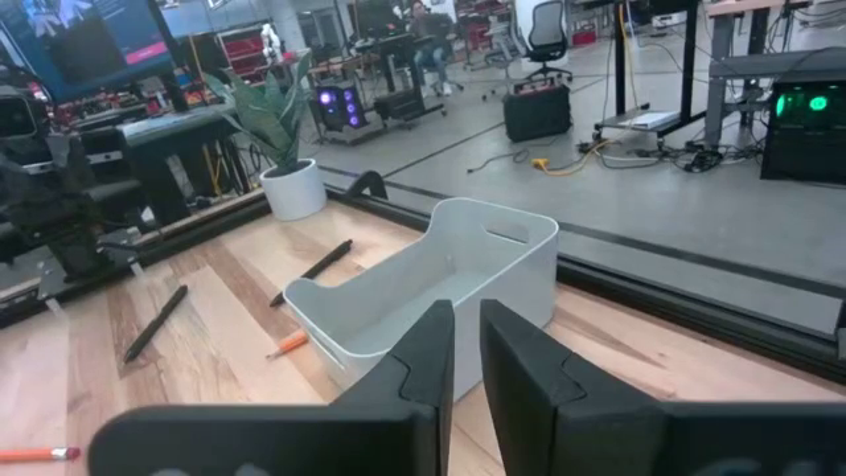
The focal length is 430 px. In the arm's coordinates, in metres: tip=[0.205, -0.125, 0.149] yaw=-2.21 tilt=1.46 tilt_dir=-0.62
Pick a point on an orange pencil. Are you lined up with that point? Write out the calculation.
Orange pencil: pixel (42, 454)
Going straight down, the gripper lands: below the image
Gap right in the image ≈ -0.351 m
Gap up in the image ≈ 0.135 m
Image right, in the arm's axes = (cos(yaw), sin(yaw)) = (cos(-2.21), sin(-2.21)) = (-0.597, -0.803)
Image up, in the arm's axes = (-sin(yaw), cos(yaw)) = (0.803, -0.597)
Move = gap right * image right + gap up * image up = -0.351 * (-0.597, -0.803) + 0.135 * (0.803, -0.597) = (0.318, 0.201) m
Goal = tip + move = (0.205, -0.125) + (0.318, 0.201) = (0.523, 0.076) m
Length of the move = sqrt(0.318^2 + 0.201^2) = 0.376 m
Lined up (within 0.02 m)? 0.376 >= 0.02, so no
